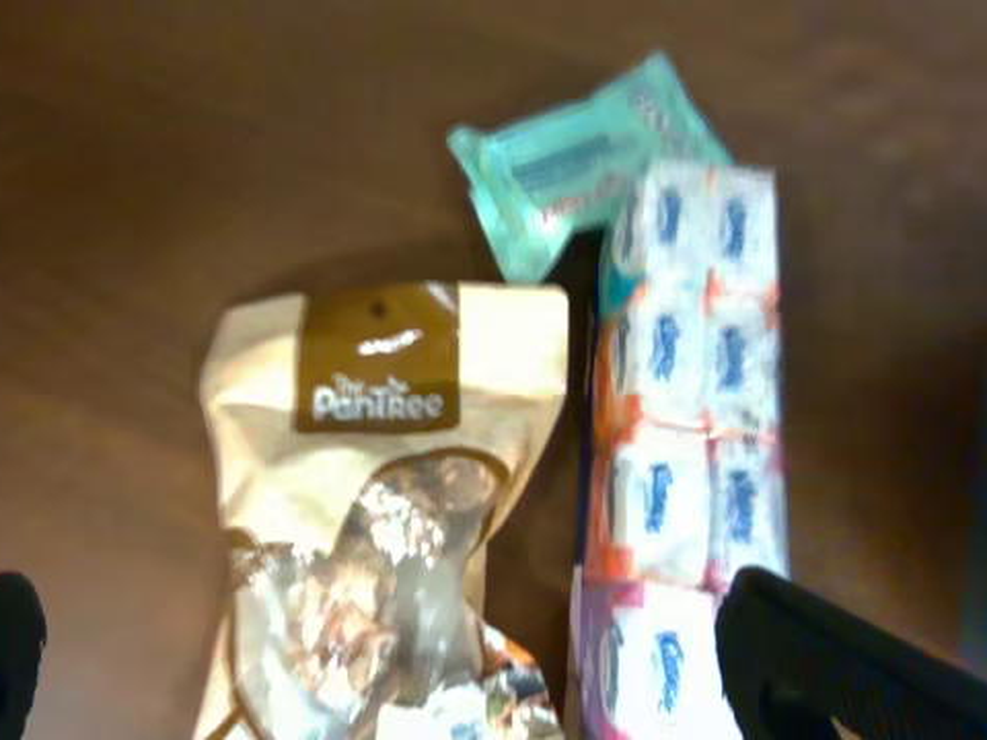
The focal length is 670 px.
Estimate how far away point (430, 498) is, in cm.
25.5
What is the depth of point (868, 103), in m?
0.354
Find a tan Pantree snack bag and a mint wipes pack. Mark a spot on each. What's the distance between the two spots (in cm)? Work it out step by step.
Tan Pantree snack bag: at (385, 389), depth ≈ 27.6 cm
Mint wipes pack: at (554, 167), depth ≈ 30.0 cm
Difference in the image plane ≈ 12.4 cm
Depth difference = 30.0 - 27.6 = 2.4 cm
Distance = sqrt(difference in the image plane^2 + depth difference^2) = sqrt(12.4^2 + 2.4^2) = 12.6 cm
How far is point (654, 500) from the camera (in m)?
0.223
